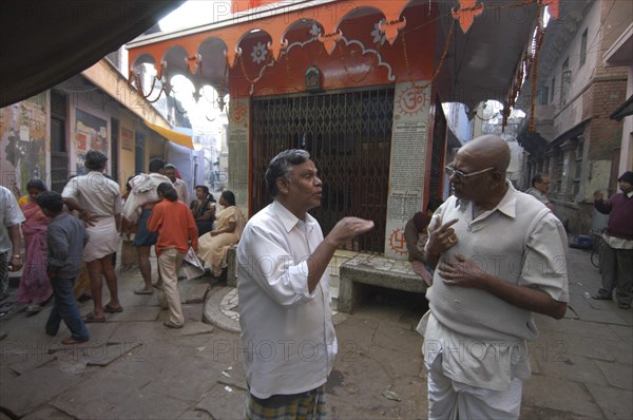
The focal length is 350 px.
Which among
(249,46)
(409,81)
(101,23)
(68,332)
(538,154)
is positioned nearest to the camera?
(101,23)

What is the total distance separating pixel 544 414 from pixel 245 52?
612 centimetres

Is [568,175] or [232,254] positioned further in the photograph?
[568,175]

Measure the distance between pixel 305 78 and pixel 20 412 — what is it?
499 centimetres

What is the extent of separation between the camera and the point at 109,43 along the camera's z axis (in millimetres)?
1773

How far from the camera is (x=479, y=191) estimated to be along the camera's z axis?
1.67 m

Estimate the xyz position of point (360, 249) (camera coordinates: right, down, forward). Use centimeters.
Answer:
(68, 61, 541)

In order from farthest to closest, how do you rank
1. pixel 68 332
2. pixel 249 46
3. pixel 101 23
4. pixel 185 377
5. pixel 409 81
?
pixel 249 46 → pixel 409 81 → pixel 68 332 → pixel 185 377 → pixel 101 23

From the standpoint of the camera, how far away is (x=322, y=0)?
13.2ft

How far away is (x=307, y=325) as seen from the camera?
1666mm

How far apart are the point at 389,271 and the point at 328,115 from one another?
259cm

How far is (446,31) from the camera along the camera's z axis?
17.3ft

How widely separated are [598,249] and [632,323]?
140 inches

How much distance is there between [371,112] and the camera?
5.19 meters

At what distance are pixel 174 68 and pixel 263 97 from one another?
192cm

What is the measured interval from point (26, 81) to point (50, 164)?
7.84m

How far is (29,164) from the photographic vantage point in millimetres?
7273

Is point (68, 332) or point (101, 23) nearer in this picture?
point (101, 23)

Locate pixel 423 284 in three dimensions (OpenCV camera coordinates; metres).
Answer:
(1.25, 0.87, 4.07)

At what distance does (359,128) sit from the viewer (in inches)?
206

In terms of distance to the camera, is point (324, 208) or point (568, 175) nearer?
point (324, 208)

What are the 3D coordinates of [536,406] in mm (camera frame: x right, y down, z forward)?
(1731, 1548, 2742)

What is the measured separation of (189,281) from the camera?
575 cm
